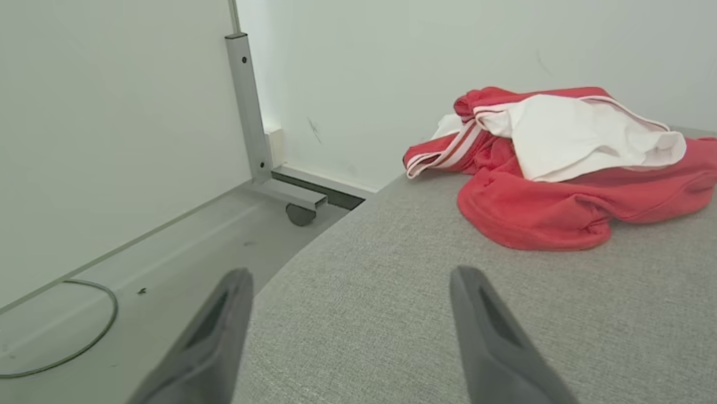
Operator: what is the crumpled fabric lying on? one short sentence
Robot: it's lying on a grey, fabric-like surface.
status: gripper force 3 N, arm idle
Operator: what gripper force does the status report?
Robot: 3 N
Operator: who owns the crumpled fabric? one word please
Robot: unknown
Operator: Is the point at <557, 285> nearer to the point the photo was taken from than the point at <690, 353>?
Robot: No
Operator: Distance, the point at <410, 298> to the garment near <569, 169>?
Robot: Just about 14.8 centimetres.
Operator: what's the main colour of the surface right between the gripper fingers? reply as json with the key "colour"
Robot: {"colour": "grey"}
